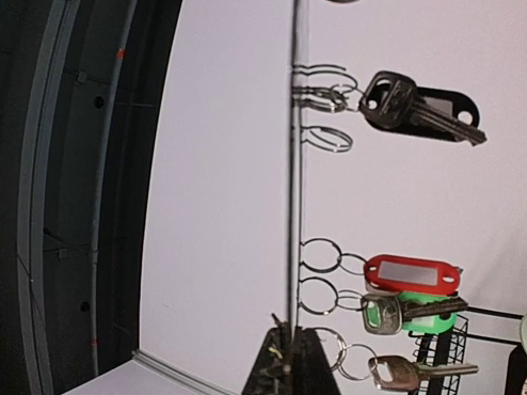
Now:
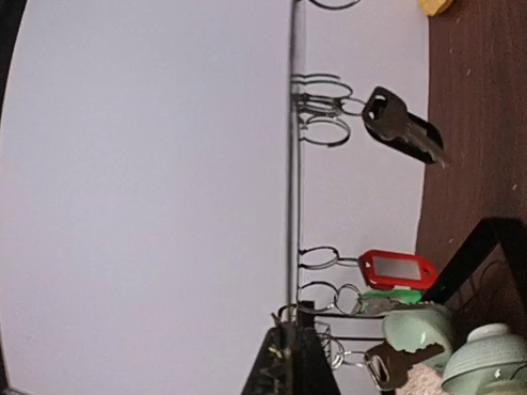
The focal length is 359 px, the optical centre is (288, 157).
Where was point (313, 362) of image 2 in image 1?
on the gripper
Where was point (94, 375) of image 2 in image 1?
[224, 349]
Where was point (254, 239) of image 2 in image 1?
[404, 230]
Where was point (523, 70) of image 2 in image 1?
out of view
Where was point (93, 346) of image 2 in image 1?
[229, 321]
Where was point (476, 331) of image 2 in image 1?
out of view
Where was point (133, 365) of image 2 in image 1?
hidden
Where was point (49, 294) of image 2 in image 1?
[194, 268]
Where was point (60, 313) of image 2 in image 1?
[202, 287]
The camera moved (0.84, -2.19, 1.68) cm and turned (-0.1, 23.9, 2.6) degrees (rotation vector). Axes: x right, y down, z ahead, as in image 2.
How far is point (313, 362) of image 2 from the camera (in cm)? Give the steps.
Same point in image 1: it moves with the camera, so can't triangulate
Depth by eye ≈ 7.2 cm
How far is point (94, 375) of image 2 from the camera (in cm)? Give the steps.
Same point in image 1: (224, 349)
Lens distortion: too large to triangulate
Depth by eye ≈ 64.0 cm
